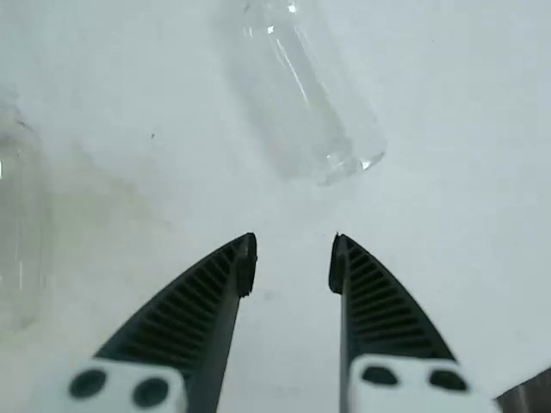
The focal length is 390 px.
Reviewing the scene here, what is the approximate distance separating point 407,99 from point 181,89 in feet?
0.42

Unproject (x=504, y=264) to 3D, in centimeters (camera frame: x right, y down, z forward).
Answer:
(13.5, 3.5, 23.8)

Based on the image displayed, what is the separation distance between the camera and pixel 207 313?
0.10 metres

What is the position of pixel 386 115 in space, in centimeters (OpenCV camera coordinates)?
(6.0, -5.3, 22.7)

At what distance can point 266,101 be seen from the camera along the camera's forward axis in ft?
0.71

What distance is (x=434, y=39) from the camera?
23.0cm

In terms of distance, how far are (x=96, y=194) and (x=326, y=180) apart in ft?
0.41

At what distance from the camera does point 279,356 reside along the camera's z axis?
0.22m

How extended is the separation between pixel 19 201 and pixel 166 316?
0.16m

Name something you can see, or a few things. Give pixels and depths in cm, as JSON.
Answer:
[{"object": "bare white table", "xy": [448, 172], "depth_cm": 23.2}, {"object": "uncapped bottle", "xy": [310, 104], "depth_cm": 22.1}]

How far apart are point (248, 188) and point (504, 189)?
0.15m

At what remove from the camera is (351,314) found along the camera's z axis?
96mm

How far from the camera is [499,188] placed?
0.24 meters

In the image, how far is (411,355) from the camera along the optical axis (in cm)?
8.3

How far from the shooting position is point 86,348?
0.21 metres
